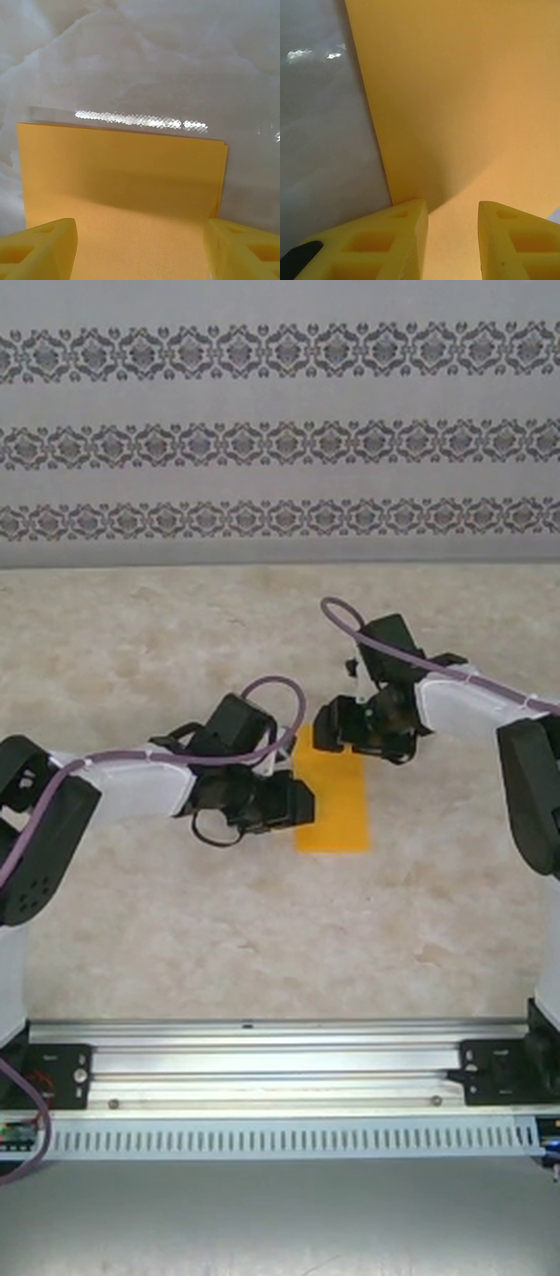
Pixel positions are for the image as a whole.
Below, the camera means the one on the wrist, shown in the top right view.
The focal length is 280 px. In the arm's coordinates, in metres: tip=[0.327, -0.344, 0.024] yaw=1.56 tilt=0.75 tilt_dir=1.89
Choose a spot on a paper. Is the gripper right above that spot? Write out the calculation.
Paper: at (455, 66)
Spot straight below the gripper: (440, 205)
Offset right in the image ~ 0.006 m
Offset up in the image ~ 0.048 m
Image right, in the arm's axes = (cos(yaw), sin(yaw)) = (cos(1.56), sin(1.56)) = (0.011, 1.000)
Image up, in the arm's axes = (-sin(yaw), cos(yaw)) = (-1.000, 0.011)
Move = offset right * image right + offset up * image up = 0.006 * (0.011, 1.000) + 0.048 * (-1.000, 0.011) = (-0.048, 0.007) m
New position = tip + move = (0.327, -0.344) + (-0.048, 0.007) = (0.279, -0.337) m
Length of the move = sqrt((-0.048)**2 + 0.007**2) = 0.049 m
Lined up (within 0.02 m)? 0.049 >= 0.02, so no
